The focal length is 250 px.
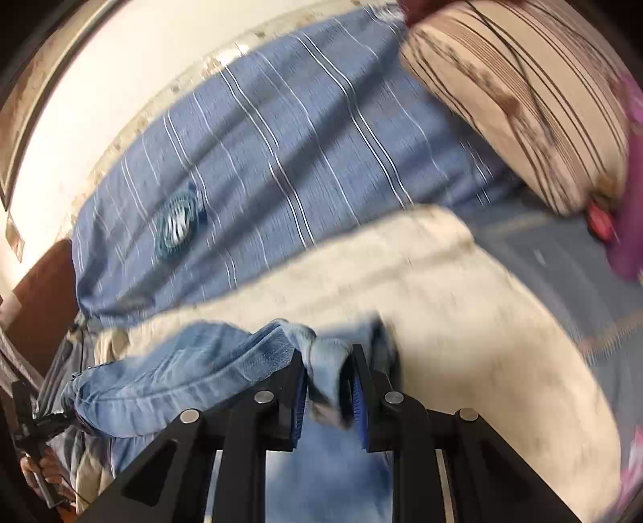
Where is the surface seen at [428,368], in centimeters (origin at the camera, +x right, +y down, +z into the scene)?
(8.3, 6.9, 18.1)

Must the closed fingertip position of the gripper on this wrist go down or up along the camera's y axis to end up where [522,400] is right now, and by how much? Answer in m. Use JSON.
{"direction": "down", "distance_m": 0.050}

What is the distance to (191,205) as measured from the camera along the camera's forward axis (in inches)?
15.68

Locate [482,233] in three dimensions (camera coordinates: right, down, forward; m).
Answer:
(0.200, -0.064, 0.268)

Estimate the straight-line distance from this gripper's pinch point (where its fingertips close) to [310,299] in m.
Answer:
0.18

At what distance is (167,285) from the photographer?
447 mm

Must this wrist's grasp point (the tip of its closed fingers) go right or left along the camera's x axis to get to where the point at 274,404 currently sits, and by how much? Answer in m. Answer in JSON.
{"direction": "left", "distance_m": 0.017}

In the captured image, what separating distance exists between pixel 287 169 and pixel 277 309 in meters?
0.21

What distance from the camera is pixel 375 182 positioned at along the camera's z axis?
0.34 metres

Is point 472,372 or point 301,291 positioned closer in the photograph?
point 472,372

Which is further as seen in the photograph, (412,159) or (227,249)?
(227,249)

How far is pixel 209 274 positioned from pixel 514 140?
510 millimetres

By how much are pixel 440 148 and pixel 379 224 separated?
0.17 metres

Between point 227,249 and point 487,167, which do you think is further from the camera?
point 227,249

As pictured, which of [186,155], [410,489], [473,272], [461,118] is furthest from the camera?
[186,155]

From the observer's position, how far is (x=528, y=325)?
0.16 m

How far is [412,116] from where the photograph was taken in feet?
1.02

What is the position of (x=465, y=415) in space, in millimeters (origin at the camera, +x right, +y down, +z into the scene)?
(44, 41, 60)

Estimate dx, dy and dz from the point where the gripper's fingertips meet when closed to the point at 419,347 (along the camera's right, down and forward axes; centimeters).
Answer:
(7.9, 1.8, 6.8)

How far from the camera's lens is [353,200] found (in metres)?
0.35

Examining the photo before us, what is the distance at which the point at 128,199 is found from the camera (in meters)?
0.41

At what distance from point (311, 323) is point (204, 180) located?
33.3 cm

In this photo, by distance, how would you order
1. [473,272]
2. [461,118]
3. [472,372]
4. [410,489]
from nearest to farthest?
[410,489], [472,372], [473,272], [461,118]

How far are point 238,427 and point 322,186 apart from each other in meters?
0.36

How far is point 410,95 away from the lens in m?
0.30

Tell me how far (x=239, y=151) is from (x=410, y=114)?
0.963 ft

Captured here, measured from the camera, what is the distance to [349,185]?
347 mm
